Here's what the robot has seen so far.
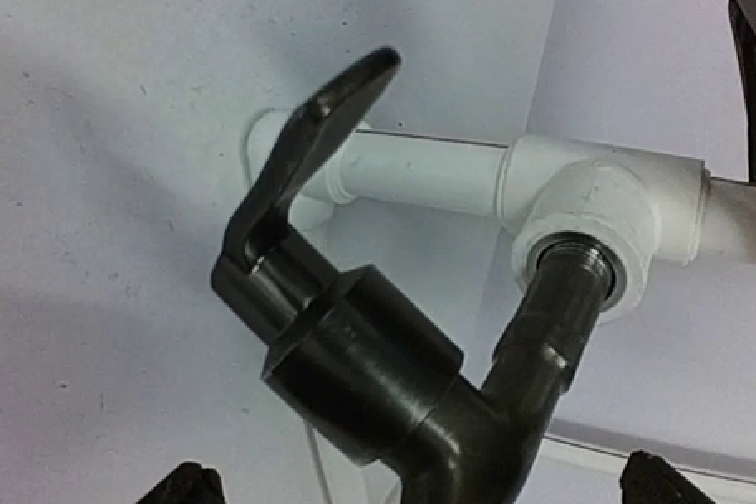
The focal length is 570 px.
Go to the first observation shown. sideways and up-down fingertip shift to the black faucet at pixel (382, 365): left: 1 cm, up: 2 cm
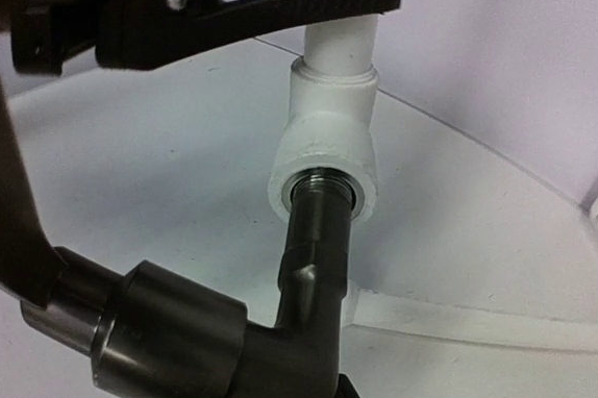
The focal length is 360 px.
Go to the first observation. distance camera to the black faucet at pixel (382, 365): 10 cm
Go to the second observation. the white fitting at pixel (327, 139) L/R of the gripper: right
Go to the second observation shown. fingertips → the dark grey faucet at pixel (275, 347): 3 cm
